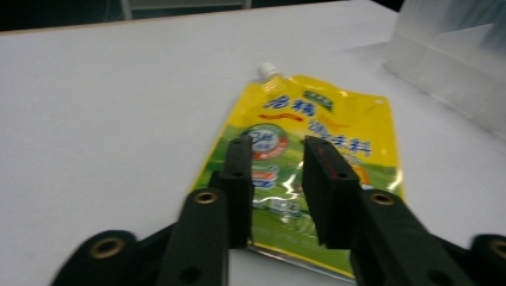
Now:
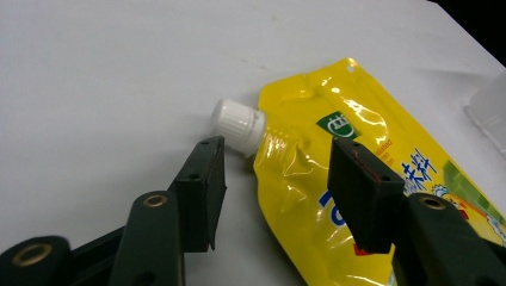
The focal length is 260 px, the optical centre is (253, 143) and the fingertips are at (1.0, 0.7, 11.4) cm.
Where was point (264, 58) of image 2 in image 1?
[230, 73]
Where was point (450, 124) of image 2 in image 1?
[372, 77]
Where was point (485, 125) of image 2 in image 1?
[398, 71]
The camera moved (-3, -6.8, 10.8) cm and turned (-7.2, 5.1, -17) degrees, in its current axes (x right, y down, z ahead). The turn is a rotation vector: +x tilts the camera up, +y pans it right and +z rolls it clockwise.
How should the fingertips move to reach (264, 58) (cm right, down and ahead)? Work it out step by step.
Match in image 1: (230, 73)
Lens distortion: small
With the camera's turn undone = (230, 73) rotated by (7.2, -5.1, 17) degrees = (233, 29)
Disparity in x = 233 - 264 = -31 px
Pixels from centre = 233 - 253 = -20 px
Depth = (focal length * move right - pixels from centre * move ahead) / disparity = (260 * (-3) - (-20) * 10.8) / (-31) = (-780 - (-216)) / (-31) = -564 / (-31) = 18.2 cm
Right of the camera = (x - centre x) * depth / focal length = (264 - 253) * 18.2 / 260 = 0.8 cm
Down from the camera = (y - centre y) * depth / focal length = (58 - 143) * 18.2 / 260 = -6.0 cm
Offset = (right, down, depth) - fingertips = (0.8, -6.0, 18.2) - (1.0, 0.7, 11.4) = (-0.2, -6.7, 6.8) cm
Is that point where the fingertips would close? no
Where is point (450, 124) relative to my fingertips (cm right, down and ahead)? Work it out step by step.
Match in image 1: (372, 77)
Lens distortion: small
With the camera's turn undone = (372, 77) rotated by (7.2, -5.1, 17) degrees = (367, 79)
Disparity in x = 367 - 450 = -83 px
Pixels from centre = 367 - 253 = 114 px
Depth = (focal length * move right - pixels from centre * move ahead) / disparity = (260 * (-3) - 114 * 10.8) / (-83) = (-780 - 1231.2) / (-83) = -2011.2 / (-83) = 24.2 cm
Right of the camera ≈ 18.6 cm
Down from the camera ≈ -1.8 cm
Offset = (right, down, depth) - fingertips = (18.6, -1.8, 24.2) - (1.0, 0.7, 11.4) = (17.6, -2.5, 12.8) cm
Is that point where the fingertips would close? no
